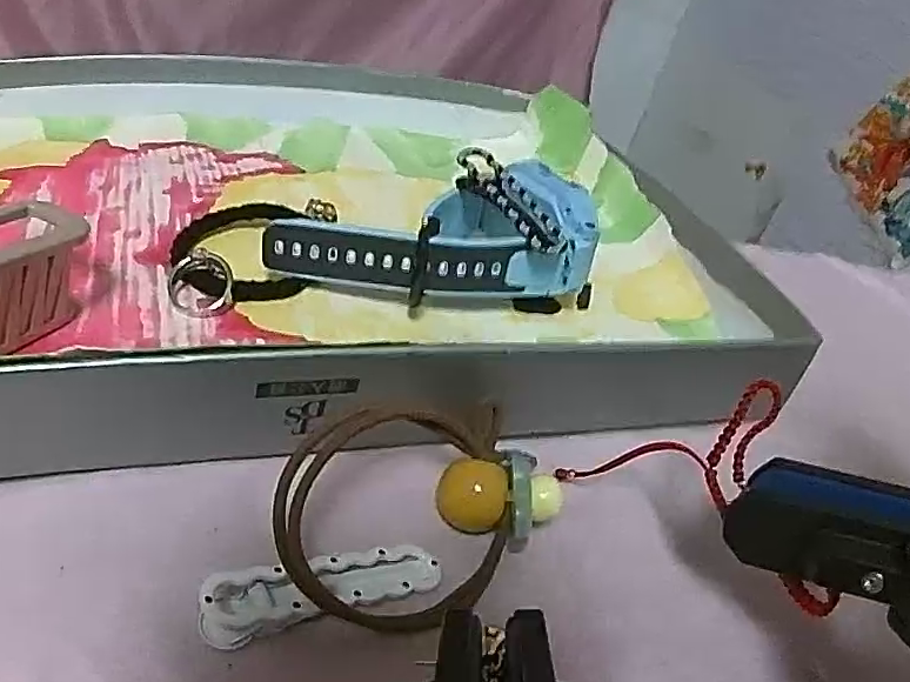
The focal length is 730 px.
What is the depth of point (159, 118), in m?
0.302
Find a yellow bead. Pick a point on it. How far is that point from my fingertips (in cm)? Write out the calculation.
Where the fingertips would meet: pixel (488, 637), depth ≈ 13.1 cm
Yellow bead: pixel (472, 492), depth ≈ 16.9 cm
Forward = object depth − fingertip depth = 16.9 − 13.1 = 3.8 cm
Right of the fingertips ≈ -0.4 cm
Down from the fingertips ≈ -2.5 cm
Total distance = √(forward² + right² + down²) = √(3.8² + (-0.4)² + (-2.5)²) = 4.6 cm
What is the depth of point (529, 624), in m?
0.113
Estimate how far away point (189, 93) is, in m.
0.307
